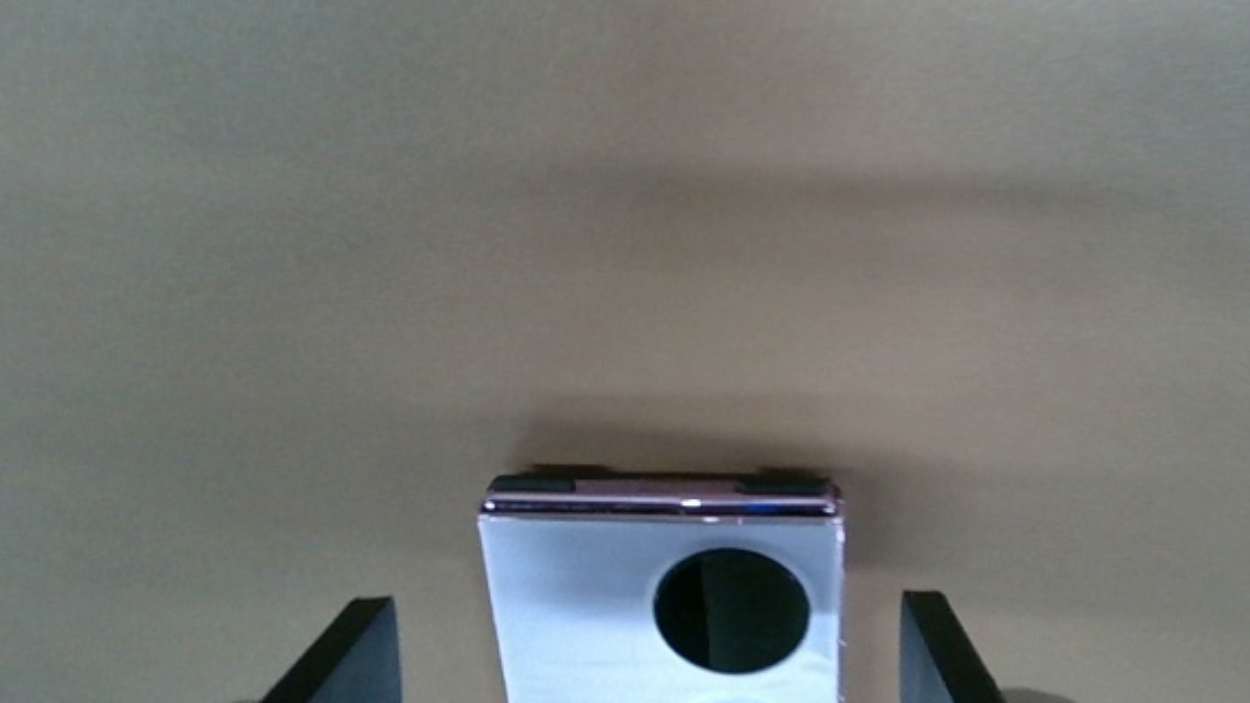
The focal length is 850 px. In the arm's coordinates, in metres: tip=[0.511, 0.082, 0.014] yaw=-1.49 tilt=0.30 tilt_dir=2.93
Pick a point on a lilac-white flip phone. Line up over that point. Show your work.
Lilac-white flip phone: pixel (664, 642)
Going straight down, the gripper lands at: (659, 586)
Error right in the image ~ 0.001 m
Error up in the image ~ -0.014 m
Image right, in the arm's axes = (cos(yaw), sin(yaw)) = (cos(-1.49), sin(-1.49)) = (0.081, -0.997)
Image up, in the arm's axes = (-sin(yaw), cos(yaw)) = (0.997, 0.081)
Move = error right * image right + error up * image up = 0.001 * (0.081, -0.997) + (-0.014) * (0.997, 0.081) = (-0.014, -0.002) m
Target = tip + move = (0.511, 0.082) + (-0.014, -0.002) = (0.497, 0.080) m
Distance to move = sqrt((-0.014)**2 + (-0.002)**2) = 0.014 m
Lined up before the move (within 0.02 m)? 0.014 < 0.02, so yes
